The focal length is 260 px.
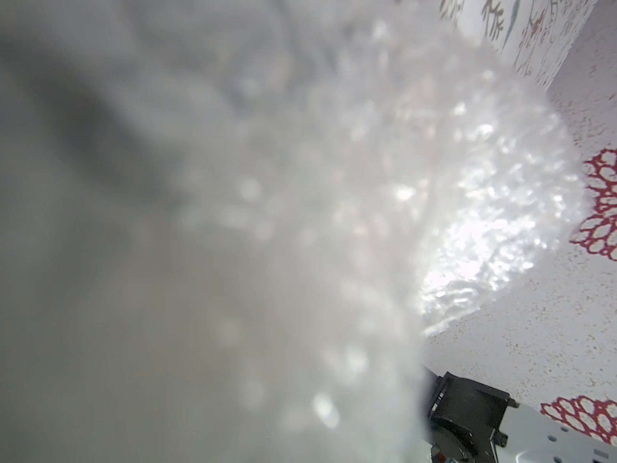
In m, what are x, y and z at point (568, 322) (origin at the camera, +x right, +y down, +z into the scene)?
(0.464, 0.154, 0.534)

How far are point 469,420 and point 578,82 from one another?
49.9 cm

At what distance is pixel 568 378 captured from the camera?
1.800 feet

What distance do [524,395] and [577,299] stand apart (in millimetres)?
221

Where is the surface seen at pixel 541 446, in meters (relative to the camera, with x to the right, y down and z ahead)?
(0.228, 0.200, 0.291)

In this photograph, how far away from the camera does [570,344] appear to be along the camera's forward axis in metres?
0.54

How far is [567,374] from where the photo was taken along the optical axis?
54.8cm

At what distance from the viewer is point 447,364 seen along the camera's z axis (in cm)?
69.3

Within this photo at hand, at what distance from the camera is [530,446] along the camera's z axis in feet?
0.96

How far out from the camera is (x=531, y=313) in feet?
1.85

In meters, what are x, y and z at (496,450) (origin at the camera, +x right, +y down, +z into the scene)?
(0.192, 0.212, 0.297)

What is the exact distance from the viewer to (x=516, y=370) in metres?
0.60

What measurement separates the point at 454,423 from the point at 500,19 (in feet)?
1.22

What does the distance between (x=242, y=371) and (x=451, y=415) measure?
0.38m

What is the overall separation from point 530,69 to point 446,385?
34.1 cm

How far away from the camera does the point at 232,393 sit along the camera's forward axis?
5.8 centimetres

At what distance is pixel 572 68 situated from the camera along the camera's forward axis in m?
0.46
